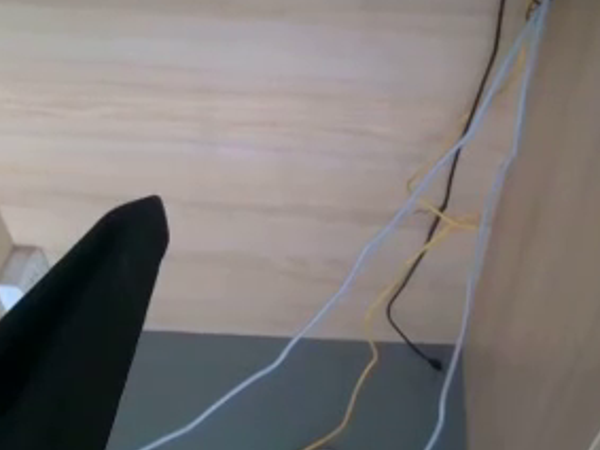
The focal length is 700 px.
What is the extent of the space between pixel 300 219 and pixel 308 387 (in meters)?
0.293

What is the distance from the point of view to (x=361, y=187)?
3.122ft

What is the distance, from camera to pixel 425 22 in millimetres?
768

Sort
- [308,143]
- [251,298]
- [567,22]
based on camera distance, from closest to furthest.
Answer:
[567,22]
[308,143]
[251,298]

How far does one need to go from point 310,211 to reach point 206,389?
0.355m

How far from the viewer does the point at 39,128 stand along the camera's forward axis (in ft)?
3.130

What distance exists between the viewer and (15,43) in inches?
34.11

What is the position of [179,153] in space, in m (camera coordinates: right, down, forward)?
(-0.157, -0.093, 0.955)

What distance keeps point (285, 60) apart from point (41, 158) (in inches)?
14.93

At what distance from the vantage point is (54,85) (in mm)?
904

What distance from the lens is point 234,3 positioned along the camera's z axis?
0.789 meters

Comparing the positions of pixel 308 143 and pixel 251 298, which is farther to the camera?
pixel 251 298

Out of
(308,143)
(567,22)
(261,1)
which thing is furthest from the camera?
(308,143)

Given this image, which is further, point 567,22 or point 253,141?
point 253,141

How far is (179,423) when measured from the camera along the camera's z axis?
3.614 ft

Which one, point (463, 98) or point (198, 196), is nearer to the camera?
point (463, 98)

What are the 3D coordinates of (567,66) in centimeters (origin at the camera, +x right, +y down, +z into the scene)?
(25.4, -15.0, 64.0)

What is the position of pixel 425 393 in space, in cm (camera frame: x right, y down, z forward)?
(20.2, 27.3, 110.2)

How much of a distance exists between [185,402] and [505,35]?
2.420ft

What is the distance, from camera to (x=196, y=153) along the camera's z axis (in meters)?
0.951

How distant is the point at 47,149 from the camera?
979 mm

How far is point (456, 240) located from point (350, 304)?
0.744 feet

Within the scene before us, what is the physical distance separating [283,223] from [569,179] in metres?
0.488
